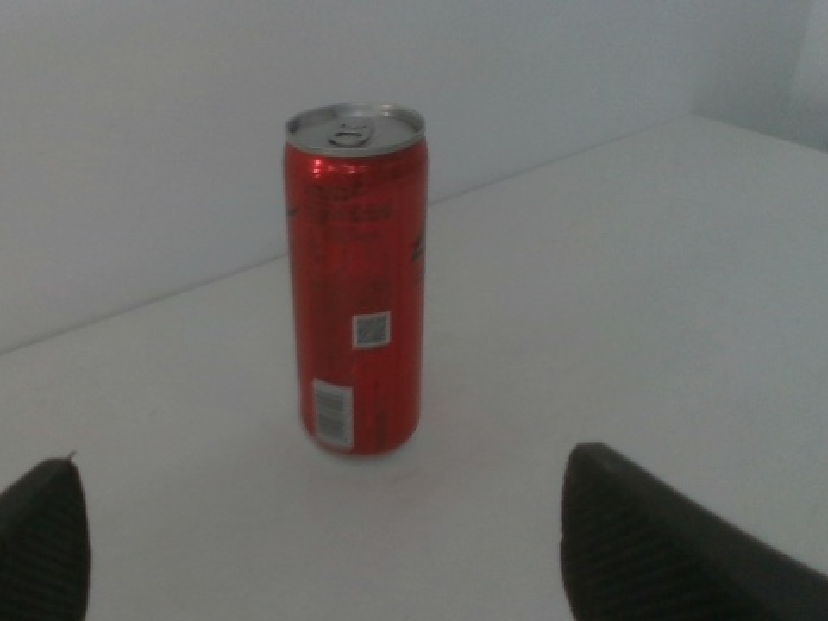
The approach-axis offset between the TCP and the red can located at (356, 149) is 18.0 cm.
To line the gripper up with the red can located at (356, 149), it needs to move 1.7 cm right.
